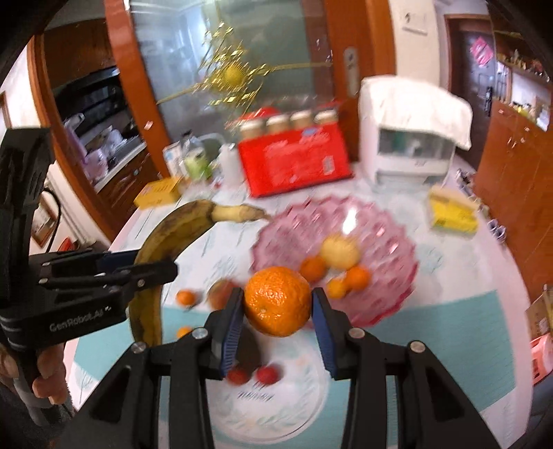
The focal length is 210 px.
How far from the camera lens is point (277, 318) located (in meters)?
0.102

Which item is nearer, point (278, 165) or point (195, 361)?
point (195, 361)

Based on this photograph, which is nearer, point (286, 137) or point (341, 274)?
point (341, 274)

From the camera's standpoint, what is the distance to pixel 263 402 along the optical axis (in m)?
0.239

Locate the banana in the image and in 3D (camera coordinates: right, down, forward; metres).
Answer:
(166, 248), at (-0.084, 0.009, 0.145)

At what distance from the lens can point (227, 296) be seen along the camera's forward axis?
315 mm

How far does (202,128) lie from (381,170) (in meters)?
0.595

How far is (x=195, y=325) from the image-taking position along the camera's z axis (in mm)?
340

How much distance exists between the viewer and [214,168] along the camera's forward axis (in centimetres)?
63.9

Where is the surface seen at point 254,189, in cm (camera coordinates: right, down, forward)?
(-5.9, -12.6, 53.8)

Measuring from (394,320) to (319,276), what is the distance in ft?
0.496

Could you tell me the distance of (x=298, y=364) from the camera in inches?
10.82

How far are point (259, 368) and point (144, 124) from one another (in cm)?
84.3

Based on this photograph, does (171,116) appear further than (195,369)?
Yes

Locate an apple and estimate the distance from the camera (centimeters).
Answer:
(221,293), 31.8 centimeters

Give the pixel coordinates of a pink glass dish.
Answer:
[380,248]

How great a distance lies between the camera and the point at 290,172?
518mm

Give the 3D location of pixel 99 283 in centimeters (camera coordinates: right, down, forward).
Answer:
(-9.9, 2.5, 8.5)

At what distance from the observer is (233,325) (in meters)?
0.084

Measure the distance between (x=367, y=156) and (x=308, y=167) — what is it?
0.163 m

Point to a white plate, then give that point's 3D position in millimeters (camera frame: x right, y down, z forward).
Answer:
[297, 390], at (28, 221, 246)
